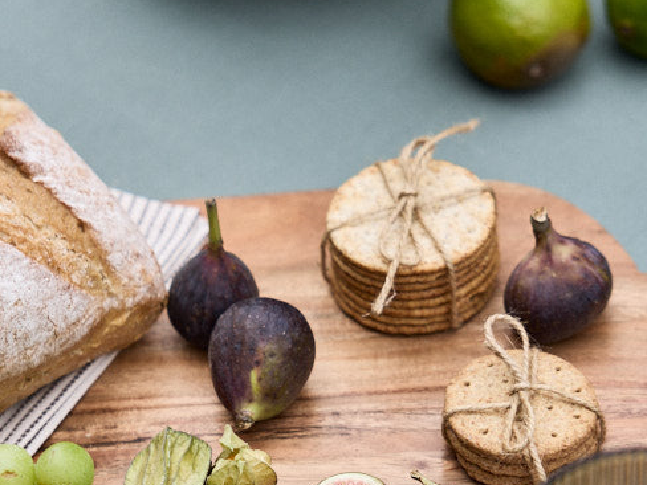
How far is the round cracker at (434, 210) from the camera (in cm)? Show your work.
Edges: (325, 221), (495, 209)
Physical size: about 7.3 cm
Size in pixels = sqrt((495 - 325)^2 + (221 - 209)^2) = 170 px
Focal length: about 2400 px
Distance from the camera = focal length * physical size / size in pixels = 2400 * 7.3 / 170 = 103.1 cm
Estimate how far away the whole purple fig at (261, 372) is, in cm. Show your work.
Edges: (248, 299), (248, 429)
Physical size: about 5.2 cm
Size in pixels = 429 - 299 = 130 px
Distance from the camera = focal length * physical size / size in pixels = 2400 * 5.2 / 130 = 96.0 cm
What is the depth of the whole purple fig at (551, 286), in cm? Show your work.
Edges: (539, 210), (549, 346)
Physical size: about 5.6 cm
Size in pixels = sqrt((549 - 539)^2 + (346 - 210)^2) = 136 px
Distance from the camera = focal length * physical size / size in pixels = 2400 * 5.6 / 136 = 98.8 cm
